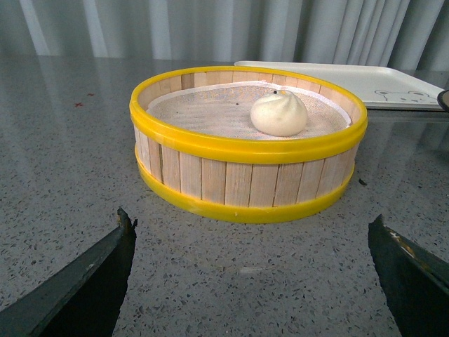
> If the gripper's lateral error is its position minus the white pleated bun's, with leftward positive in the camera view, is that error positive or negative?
positive
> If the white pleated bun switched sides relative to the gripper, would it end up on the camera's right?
no
